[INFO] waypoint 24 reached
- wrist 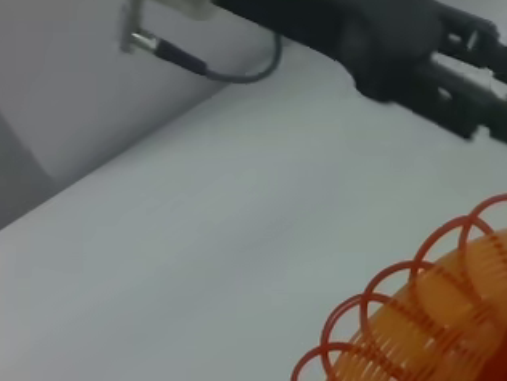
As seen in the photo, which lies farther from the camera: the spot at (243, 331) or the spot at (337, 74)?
the spot at (337, 74)
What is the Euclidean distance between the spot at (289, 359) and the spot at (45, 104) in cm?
around 42.1 cm
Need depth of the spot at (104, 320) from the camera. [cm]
around 64.5 cm
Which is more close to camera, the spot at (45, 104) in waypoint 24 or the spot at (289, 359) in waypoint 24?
the spot at (289, 359) in waypoint 24
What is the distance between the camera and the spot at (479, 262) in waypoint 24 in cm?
around 44.2 cm
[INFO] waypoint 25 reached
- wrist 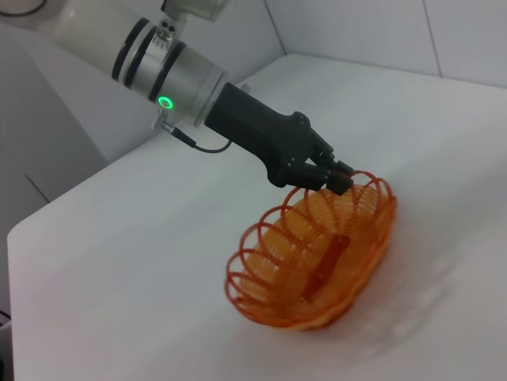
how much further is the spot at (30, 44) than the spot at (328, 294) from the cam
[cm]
around 33.6 cm
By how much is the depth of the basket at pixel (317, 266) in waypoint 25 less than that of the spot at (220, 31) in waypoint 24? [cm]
47.3 cm
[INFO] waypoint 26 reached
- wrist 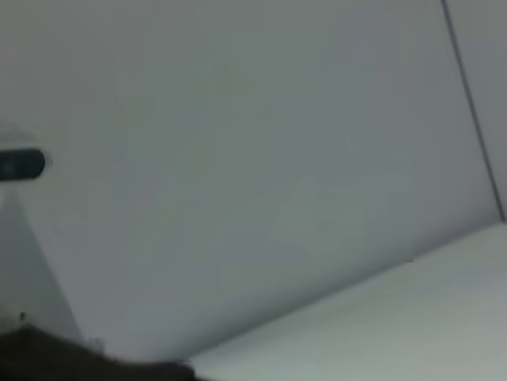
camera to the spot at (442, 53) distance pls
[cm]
around 83.5 cm
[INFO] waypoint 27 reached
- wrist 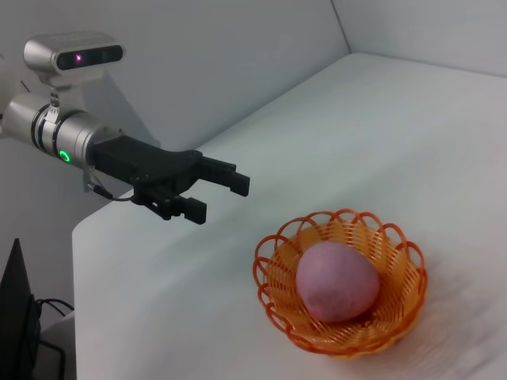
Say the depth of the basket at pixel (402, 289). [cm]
around 38.0 cm
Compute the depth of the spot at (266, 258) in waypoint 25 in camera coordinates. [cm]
around 43.6 cm
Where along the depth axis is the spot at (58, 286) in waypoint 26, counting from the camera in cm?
around 77.0 cm
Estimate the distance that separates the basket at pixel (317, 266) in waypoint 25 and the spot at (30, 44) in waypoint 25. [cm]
around 57.4 cm
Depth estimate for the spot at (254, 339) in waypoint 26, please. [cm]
around 78.7 cm
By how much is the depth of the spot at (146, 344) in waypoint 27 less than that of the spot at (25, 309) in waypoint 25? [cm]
9.8 cm
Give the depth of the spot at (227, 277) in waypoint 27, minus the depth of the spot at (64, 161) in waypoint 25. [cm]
-58.5 cm
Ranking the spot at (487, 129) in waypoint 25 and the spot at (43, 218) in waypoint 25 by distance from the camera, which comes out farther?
the spot at (43, 218) in waypoint 25
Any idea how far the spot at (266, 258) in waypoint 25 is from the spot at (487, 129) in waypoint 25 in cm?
around 25.5 cm
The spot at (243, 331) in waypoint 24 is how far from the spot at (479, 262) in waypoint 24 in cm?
around 16.4 cm
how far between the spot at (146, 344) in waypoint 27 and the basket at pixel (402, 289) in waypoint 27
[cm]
around 26.2 cm
